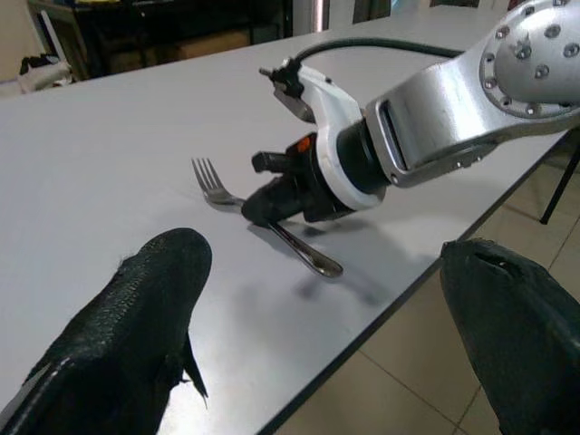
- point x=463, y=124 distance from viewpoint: 0.176 m
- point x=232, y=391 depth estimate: 0.208 m
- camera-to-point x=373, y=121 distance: 0.205 m
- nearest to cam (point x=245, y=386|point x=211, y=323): point x=245, y=386
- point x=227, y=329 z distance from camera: 0.240 m
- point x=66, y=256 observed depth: 0.296 m
